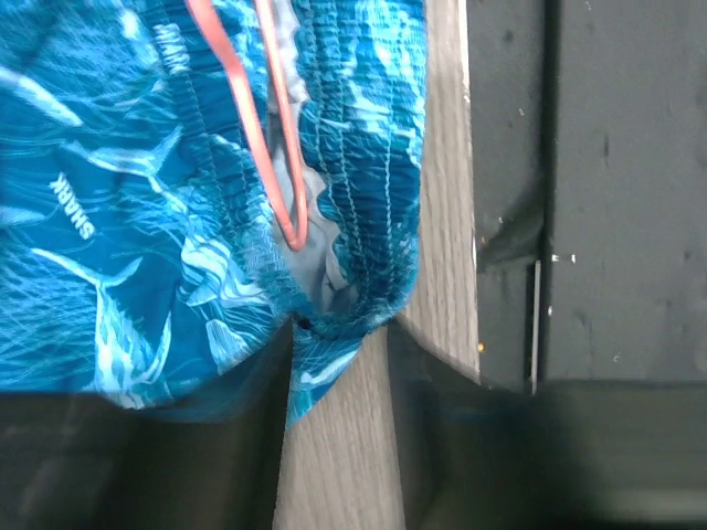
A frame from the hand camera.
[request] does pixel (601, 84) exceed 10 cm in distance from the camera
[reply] yes
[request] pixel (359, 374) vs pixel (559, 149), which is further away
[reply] pixel (359, 374)
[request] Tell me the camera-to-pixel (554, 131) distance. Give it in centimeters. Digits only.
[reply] 15.8
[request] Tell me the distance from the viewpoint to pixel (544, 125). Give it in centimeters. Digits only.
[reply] 16.4
